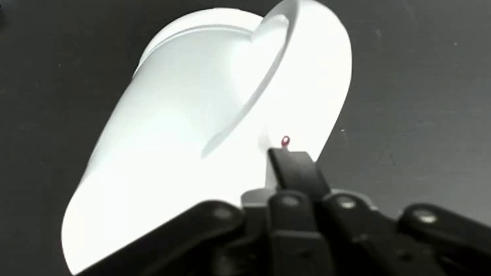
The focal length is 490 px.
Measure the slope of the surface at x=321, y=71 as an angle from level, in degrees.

58

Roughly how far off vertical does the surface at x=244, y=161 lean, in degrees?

58

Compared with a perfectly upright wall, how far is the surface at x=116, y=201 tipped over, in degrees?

62

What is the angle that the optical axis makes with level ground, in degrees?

57

